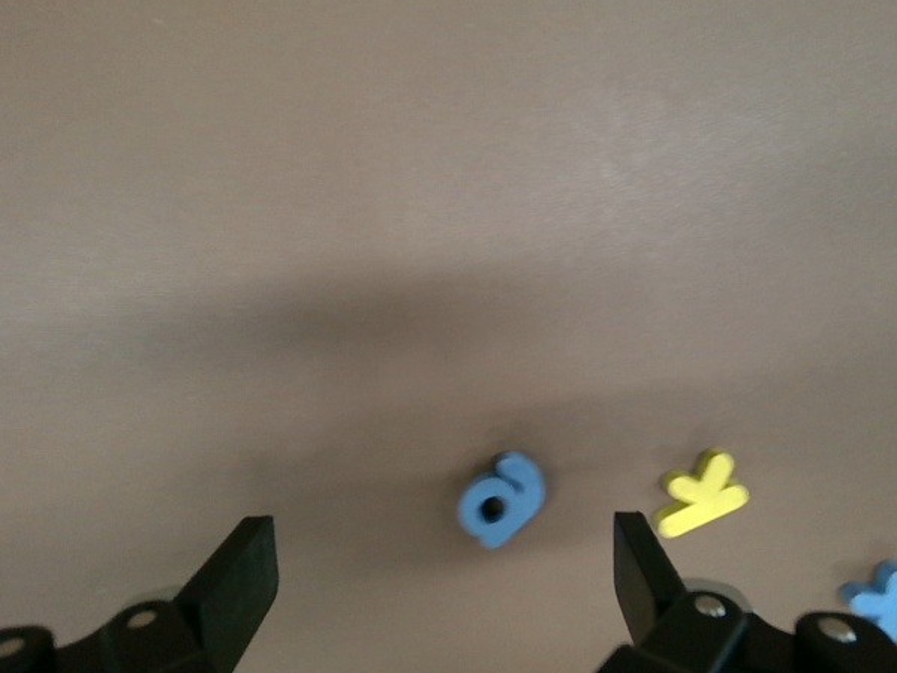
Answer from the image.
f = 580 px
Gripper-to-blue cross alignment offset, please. 0.164 m to the right, 0.053 m down
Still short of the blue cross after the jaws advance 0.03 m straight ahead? yes
